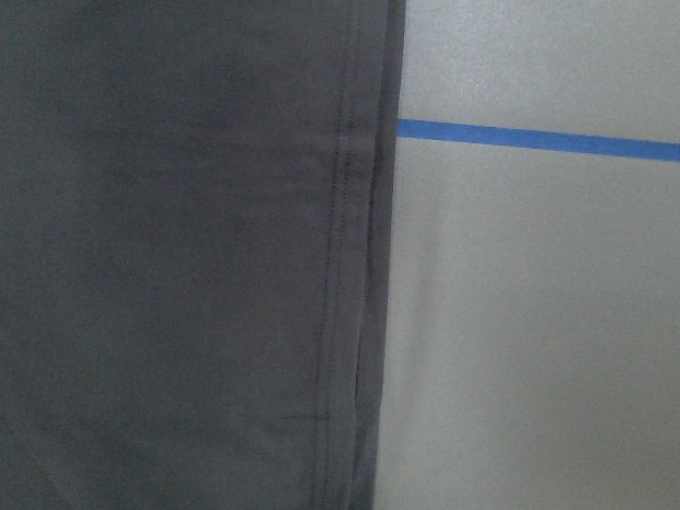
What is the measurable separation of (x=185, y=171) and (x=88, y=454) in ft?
0.524

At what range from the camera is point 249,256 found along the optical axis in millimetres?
273

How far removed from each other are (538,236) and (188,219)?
0.622ft

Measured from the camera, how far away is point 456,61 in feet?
0.913

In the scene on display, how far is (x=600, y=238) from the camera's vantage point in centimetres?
27.5

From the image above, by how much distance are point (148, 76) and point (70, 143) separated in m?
0.056

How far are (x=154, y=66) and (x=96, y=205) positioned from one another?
3.26 inches

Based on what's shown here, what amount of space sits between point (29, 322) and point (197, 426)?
107 mm

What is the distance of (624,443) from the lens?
0.272m

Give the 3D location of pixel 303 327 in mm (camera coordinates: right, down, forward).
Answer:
(-19, 39, 272)

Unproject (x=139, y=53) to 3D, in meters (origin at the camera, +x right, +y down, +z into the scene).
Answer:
(-0.111, -0.112, 0.278)

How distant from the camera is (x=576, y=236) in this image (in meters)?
0.275

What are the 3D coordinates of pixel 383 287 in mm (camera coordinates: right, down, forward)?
(24, 17, 273)

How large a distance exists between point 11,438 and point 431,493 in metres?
0.227

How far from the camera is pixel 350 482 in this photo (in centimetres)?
26.9

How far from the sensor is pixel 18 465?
0.888 feet

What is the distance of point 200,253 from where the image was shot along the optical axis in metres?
0.273

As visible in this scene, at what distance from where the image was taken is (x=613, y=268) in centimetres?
27.5
